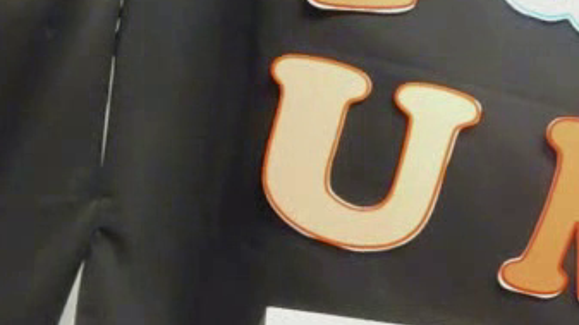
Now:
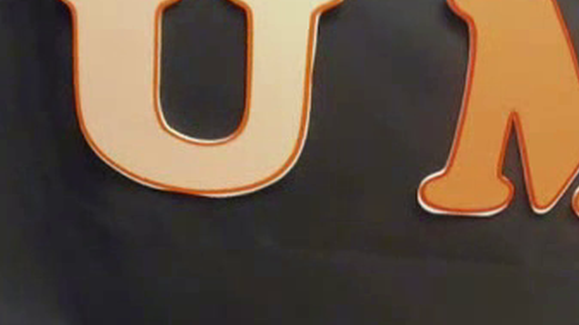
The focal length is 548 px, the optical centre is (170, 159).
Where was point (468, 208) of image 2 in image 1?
[531, 290]
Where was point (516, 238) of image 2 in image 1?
[562, 319]
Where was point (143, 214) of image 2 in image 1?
[286, 254]
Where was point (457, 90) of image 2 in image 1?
[541, 200]
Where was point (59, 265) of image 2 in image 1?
[200, 284]
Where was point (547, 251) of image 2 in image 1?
out of view
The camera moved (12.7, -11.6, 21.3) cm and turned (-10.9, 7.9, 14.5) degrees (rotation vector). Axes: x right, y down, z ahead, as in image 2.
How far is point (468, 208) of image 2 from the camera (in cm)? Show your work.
Match in image 1: (531, 290)
Lens distortion: too large to triangulate
Estimated depth ≈ 58.4 cm
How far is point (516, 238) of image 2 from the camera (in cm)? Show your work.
Match in image 1: (562, 319)
Lens distortion: too large to triangulate
Estimated depth ≈ 57.9 cm
